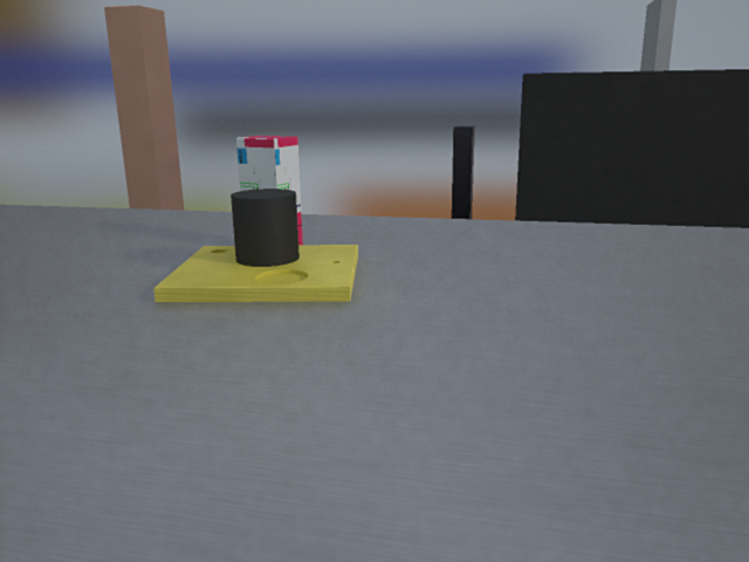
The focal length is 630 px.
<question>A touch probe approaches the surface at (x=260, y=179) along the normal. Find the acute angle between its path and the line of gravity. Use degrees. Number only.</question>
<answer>90</answer>
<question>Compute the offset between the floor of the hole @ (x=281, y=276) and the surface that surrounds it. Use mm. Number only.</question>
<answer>4</answer>
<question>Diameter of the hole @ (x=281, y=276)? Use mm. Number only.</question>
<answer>41</answer>
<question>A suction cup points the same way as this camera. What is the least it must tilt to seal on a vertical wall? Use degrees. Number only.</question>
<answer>17</answer>
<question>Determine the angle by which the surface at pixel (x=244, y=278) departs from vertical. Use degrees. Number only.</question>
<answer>90</answer>
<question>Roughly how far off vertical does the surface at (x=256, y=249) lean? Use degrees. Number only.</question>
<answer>0</answer>
